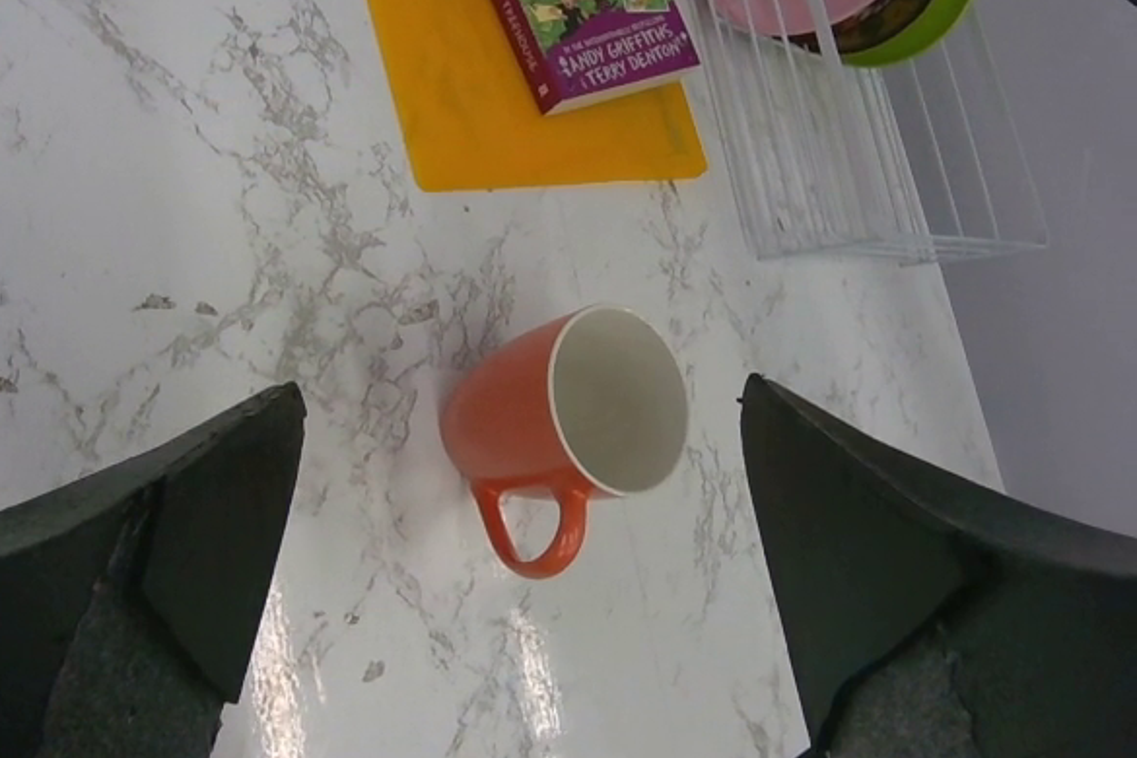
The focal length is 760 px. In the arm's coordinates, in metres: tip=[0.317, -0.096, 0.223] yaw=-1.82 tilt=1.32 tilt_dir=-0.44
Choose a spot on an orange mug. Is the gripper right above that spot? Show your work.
Orange mug: at (539, 413)
Spot straight below the gripper: (223, 507)
Error right in the picture ≈ 0.094 m
Error up in the picture ≈ 0.033 m
Picture right, in the arm's axes = (cos(yaw), sin(yaw)) = (cos(-1.82), sin(-1.82)) = (-0.247, -0.969)
Picture up, in the arm's axes = (-sin(yaw), cos(yaw)) = (0.969, -0.247)
Move = error right × picture right + error up × picture up = 0.094 × (-0.247, -0.969) + 0.033 × (0.969, -0.247) = (0.009, -0.099) m
Goal = tip + move = (0.317, -0.096) + (0.009, -0.099) = (0.326, -0.195) m
Distance to move = √(0.009² + (-0.099)²) = 0.099 m
Lined up (within 0.02 m)? 0.099 ≥ 0.02, so no
